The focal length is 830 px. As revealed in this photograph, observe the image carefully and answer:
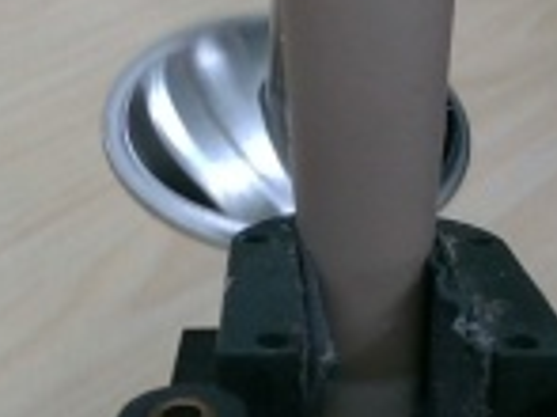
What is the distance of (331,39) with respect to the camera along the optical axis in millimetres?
76

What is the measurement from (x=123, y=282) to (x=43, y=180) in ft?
0.19

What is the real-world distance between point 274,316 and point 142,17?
32.6 centimetres

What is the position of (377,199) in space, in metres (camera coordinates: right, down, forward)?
(0.010, -0.001, 0.086)

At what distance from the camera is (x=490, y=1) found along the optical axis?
0.42m

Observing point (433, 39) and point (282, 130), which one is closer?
point (433, 39)

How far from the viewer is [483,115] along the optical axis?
1.162 feet

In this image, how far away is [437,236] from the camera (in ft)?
0.33

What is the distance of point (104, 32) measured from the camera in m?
0.38

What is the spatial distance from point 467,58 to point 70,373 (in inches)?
9.21

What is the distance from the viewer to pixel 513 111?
357mm

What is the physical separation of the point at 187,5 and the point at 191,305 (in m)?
0.18

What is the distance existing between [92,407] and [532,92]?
0.777 feet

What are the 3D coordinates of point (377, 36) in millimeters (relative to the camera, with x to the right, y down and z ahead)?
(9, -16, 75)

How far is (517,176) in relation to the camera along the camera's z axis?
328 millimetres

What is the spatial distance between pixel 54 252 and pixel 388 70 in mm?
224

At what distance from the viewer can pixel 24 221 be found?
0.29m

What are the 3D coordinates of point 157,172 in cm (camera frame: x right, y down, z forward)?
(-4.5, -1.3, 30.9)

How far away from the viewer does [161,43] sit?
36.2 centimetres
